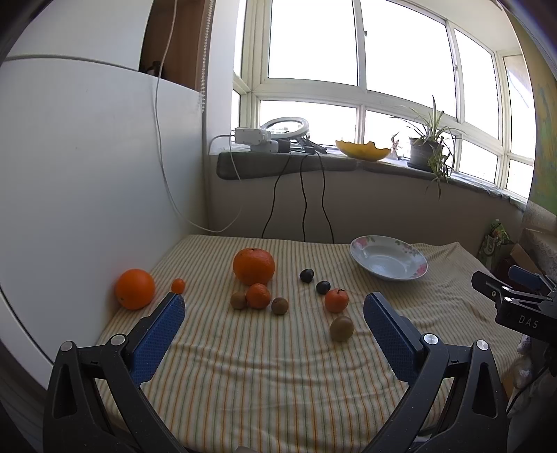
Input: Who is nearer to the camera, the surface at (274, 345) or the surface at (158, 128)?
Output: The surface at (274, 345)
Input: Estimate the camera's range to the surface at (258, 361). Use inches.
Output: 8.6 inches
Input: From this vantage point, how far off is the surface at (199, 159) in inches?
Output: 23.0 inches
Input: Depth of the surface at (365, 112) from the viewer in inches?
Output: 45.0 inches
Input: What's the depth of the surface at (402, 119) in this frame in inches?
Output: 43.9 inches
